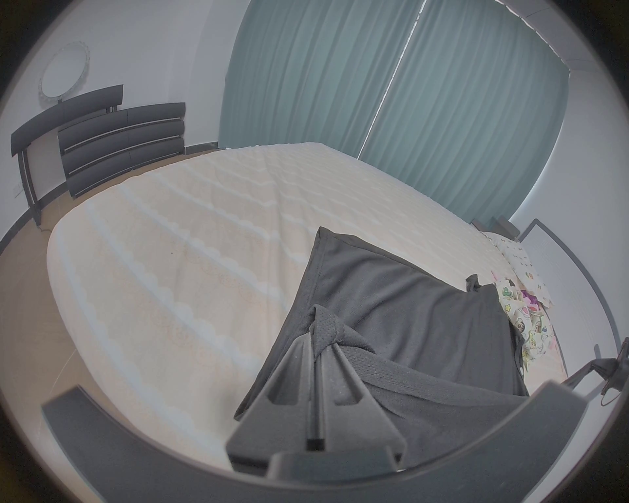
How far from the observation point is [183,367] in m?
0.104

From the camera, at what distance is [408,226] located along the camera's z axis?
47.5 cm

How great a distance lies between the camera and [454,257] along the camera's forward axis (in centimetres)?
44.3

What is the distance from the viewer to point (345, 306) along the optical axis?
0.198m

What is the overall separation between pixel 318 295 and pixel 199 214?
224 millimetres

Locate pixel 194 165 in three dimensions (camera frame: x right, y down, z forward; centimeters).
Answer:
(-30.1, -21.8, 34.7)

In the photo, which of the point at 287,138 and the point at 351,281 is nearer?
the point at 351,281

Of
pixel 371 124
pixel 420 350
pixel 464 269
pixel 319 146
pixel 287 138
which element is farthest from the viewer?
pixel 287 138

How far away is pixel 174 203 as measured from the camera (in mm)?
238

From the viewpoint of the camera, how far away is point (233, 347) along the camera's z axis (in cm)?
13.4

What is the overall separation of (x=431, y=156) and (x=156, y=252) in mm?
1768

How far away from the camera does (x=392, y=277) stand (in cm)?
26.3

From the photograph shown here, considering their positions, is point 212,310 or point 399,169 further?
point 399,169

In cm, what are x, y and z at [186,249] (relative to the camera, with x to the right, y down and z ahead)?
(-16.3, -0.3, 18.8)

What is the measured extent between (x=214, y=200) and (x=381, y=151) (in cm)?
149.7

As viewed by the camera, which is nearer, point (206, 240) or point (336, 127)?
point (206, 240)

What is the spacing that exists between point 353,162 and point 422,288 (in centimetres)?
93.2

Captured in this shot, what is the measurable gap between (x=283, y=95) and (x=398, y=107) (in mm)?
1053

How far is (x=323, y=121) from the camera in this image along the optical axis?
1.316 meters

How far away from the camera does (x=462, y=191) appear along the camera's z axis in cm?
121.8

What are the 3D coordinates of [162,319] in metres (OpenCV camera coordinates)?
(-0.144, 0.065, 0.122)

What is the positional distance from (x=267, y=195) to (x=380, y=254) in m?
0.253

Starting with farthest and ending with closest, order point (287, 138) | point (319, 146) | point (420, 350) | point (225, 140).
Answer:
point (225, 140), point (287, 138), point (319, 146), point (420, 350)
